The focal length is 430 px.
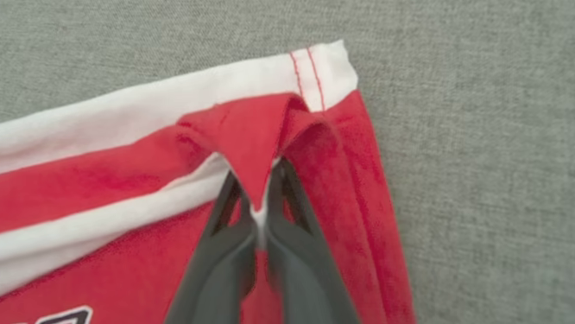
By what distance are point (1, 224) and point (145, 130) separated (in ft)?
0.162

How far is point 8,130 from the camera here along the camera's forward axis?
0.416 feet

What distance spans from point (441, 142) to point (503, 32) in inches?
1.64

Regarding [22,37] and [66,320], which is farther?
[22,37]

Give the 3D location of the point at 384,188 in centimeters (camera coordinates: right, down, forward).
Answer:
(2.4, 0.7, 11.1)

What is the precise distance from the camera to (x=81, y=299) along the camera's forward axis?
0.109m

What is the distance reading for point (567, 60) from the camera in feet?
0.406

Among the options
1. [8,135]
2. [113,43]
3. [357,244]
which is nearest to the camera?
[357,244]

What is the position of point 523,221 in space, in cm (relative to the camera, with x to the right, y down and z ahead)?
(5.6, 1.4, 10.9)

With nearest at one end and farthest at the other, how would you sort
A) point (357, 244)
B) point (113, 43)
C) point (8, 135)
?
point (357, 244), point (8, 135), point (113, 43)

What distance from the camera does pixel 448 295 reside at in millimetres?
106

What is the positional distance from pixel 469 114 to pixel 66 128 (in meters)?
0.118

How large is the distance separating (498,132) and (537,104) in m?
0.013

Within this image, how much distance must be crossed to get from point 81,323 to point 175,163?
1.86 inches

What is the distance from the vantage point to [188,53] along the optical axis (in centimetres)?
14.7

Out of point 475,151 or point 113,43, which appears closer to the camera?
point 475,151

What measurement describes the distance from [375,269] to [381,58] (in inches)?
2.55

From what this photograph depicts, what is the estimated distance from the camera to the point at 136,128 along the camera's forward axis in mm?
126

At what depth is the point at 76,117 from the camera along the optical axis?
126mm

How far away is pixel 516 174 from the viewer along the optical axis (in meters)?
0.114

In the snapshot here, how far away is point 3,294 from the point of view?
4.41 inches

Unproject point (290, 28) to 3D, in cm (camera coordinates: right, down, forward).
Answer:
(0.1, -4.5, 14.5)

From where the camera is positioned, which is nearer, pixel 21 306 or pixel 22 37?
pixel 21 306
